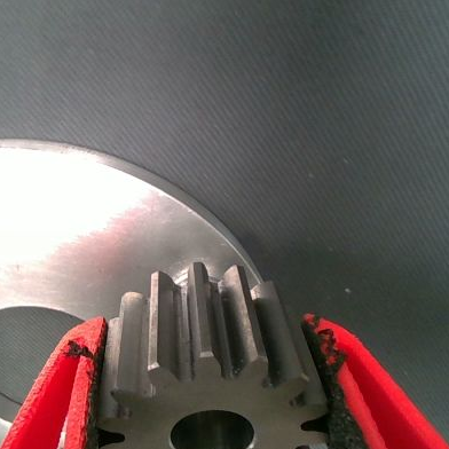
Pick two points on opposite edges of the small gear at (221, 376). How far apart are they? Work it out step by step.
Actual size ≈ 3.8 cm
Opposite edges: (103, 376), (317, 376)
Apparent size = 317 - 103 = 214 px
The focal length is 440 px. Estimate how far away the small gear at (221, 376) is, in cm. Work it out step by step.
Distance = focal length · actual size / apparent size = 440 · 3.8 / 214 = 7.8 cm
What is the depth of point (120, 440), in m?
0.080
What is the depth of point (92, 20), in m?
0.093
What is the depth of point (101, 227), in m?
0.108
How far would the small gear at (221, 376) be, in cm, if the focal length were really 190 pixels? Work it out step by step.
Distance = focal length · actual size / apparent size = 190 · 3.8 / 214 = 3.4 cm
